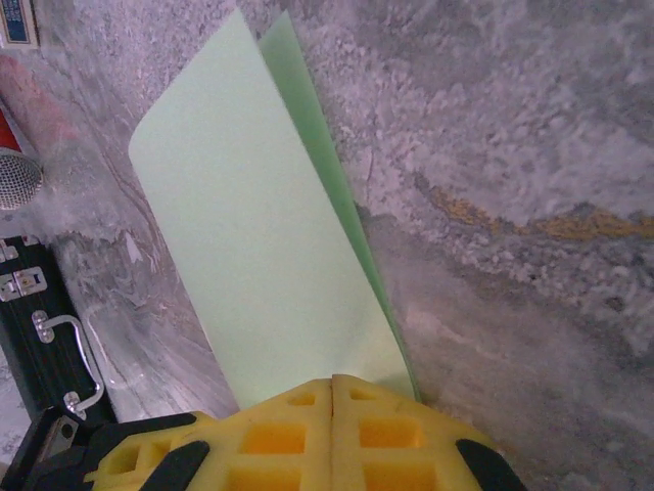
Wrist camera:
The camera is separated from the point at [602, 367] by 5.8 centimeters.
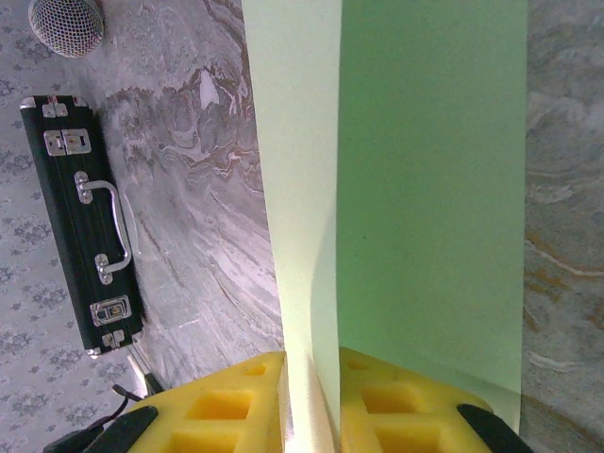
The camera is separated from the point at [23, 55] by 57.0 centimeters.
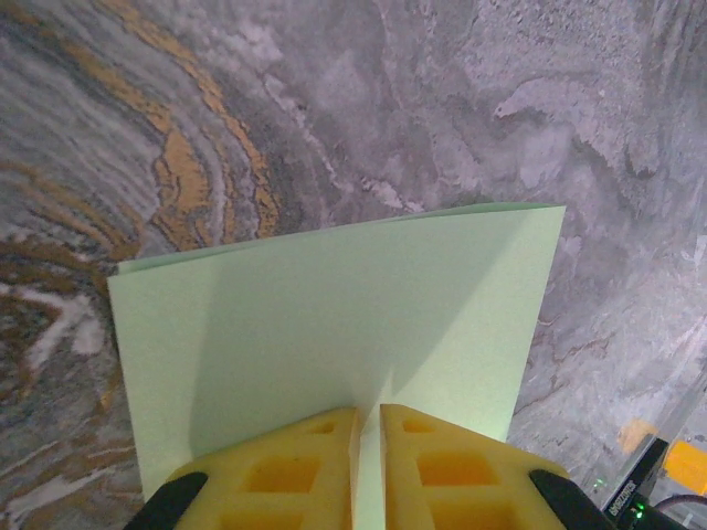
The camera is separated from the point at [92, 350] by 5.4 centimeters.
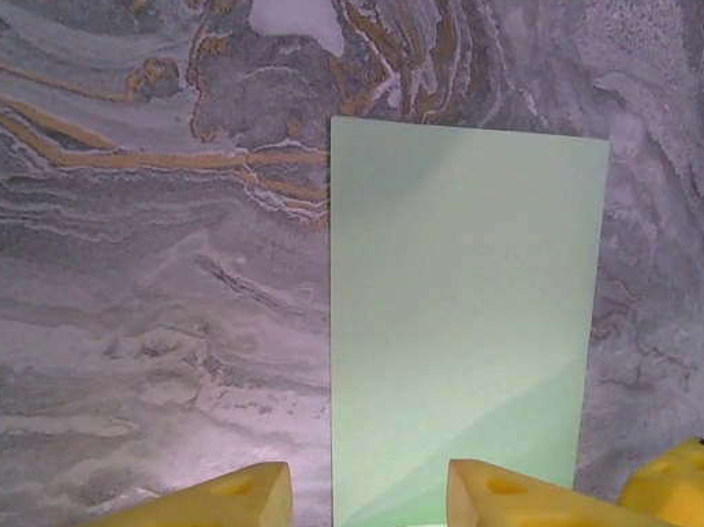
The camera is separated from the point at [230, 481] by 8.0 centimeters.
